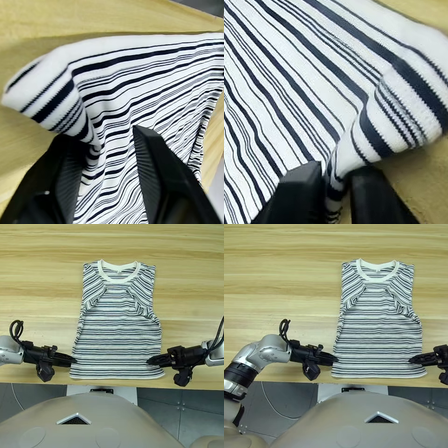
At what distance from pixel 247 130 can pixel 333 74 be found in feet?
0.218

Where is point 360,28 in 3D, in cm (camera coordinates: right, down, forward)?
(1.0, -3.3, 11.3)

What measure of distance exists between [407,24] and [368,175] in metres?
0.058

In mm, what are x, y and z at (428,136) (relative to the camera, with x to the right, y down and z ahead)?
(27, 7, 76)

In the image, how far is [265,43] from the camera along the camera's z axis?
0.542 feet

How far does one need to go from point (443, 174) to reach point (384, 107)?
27 millimetres

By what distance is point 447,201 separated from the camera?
7.3 cm

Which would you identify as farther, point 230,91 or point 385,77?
point 230,91

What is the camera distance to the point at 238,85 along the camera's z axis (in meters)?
0.177

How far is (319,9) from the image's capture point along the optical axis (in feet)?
0.446

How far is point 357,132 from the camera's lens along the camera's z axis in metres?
0.083

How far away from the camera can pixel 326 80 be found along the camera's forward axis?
12.0 cm

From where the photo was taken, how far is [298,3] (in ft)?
0.495

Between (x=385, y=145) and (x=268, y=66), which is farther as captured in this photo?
(x=268, y=66)

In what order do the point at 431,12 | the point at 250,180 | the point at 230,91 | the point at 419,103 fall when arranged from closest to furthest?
the point at 419,103
the point at 431,12
the point at 250,180
the point at 230,91

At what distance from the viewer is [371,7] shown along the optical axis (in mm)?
115

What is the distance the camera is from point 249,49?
0.581ft

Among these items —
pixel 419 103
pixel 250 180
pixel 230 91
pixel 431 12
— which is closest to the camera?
pixel 419 103

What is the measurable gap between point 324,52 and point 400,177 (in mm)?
69

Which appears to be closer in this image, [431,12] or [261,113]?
[431,12]

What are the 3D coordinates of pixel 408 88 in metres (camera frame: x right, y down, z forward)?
(0.021, -0.006, 0.076)

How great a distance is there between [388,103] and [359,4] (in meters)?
0.059

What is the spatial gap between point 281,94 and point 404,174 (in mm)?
82
